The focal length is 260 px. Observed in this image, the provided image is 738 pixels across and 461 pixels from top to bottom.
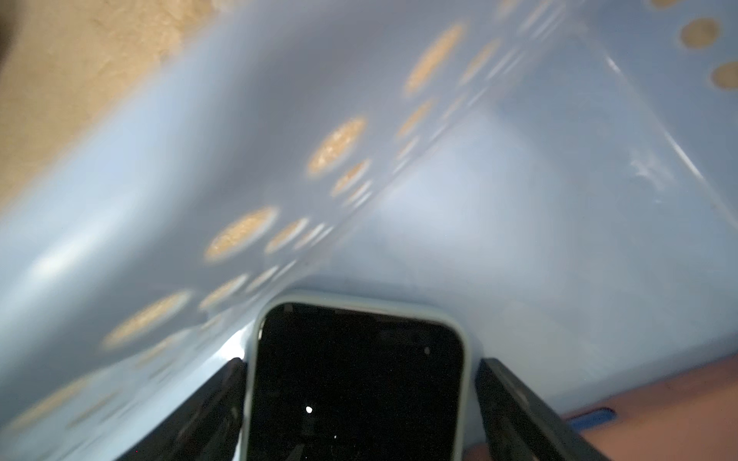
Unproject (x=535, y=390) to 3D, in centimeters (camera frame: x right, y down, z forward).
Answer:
(6.4, 5.7, 9.7)

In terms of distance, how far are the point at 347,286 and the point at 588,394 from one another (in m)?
0.098

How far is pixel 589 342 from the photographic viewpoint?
96mm

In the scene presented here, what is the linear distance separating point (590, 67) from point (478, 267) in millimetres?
78

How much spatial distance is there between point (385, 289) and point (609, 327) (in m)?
0.084

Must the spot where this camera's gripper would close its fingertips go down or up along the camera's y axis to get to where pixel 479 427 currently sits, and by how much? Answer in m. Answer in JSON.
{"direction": "down", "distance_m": 0.019}

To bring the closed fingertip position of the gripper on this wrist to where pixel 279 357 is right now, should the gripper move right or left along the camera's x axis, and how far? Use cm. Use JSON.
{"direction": "left", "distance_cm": 2.9}

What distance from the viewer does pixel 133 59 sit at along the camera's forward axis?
104 millimetres

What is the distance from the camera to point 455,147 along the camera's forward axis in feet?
0.307

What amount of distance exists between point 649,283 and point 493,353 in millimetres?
62

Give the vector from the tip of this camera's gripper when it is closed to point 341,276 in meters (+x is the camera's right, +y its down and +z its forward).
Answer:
(-0.009, -0.034, 0.001)

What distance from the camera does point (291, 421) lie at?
0.087m

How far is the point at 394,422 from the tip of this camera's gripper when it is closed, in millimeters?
16

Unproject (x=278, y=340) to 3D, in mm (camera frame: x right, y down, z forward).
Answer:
(-29, 35, 87)

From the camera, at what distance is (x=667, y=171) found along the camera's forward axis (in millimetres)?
94

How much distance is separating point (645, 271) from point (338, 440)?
124 mm

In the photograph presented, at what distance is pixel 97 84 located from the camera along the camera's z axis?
0.103 meters

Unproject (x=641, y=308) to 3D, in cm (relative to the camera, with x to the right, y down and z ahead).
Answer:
(10.3, 2.8, 9.6)

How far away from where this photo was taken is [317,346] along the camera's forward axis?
8.7 cm

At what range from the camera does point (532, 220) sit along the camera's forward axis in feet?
0.312

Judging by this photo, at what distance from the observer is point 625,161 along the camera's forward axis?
94 mm

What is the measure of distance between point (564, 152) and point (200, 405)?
0.140m
